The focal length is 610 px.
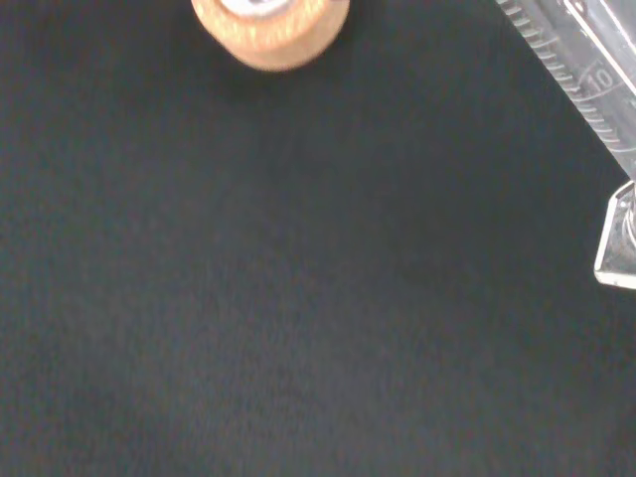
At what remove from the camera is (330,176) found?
32.0 centimetres

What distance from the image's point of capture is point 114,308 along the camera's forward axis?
34.5 centimetres

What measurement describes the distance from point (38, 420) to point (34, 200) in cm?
12.8

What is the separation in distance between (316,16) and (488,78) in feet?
0.295

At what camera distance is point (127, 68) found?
35.0 cm

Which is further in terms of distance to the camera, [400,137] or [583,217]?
[400,137]

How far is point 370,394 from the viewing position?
1.013 feet

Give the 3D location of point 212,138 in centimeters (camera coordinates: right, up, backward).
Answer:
(-6.0, 5.6, -33.6)

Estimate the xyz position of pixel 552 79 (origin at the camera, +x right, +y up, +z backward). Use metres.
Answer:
(0.112, 0.078, -0.297)

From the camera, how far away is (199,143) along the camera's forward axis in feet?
1.110

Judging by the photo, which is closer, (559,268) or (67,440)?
(559,268)

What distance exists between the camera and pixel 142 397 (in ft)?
1.108

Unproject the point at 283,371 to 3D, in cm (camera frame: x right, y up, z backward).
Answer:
(-2.0, -7.0, -32.0)

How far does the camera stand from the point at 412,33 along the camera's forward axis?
12.32 inches

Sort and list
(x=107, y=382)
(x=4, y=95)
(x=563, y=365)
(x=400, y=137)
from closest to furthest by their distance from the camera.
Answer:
(x=563, y=365) < (x=400, y=137) < (x=107, y=382) < (x=4, y=95)

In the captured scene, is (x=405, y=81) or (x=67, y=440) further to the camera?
(x=67, y=440)

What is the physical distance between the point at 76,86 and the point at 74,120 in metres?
0.020

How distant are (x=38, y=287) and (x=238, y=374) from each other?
13.2 centimetres

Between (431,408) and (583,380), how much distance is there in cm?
7.2

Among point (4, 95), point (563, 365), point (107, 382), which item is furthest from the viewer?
point (4, 95)

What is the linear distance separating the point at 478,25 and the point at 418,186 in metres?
0.085

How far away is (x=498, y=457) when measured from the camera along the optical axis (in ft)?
0.959

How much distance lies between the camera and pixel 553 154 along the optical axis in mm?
294
